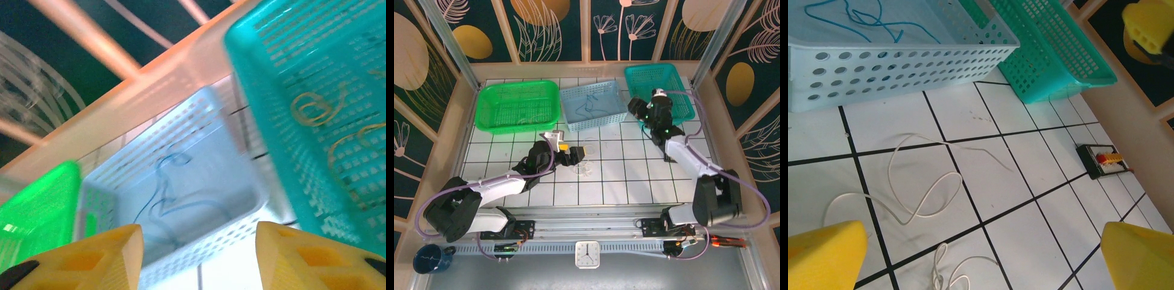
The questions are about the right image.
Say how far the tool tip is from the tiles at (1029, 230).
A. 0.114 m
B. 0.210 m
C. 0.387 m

B.

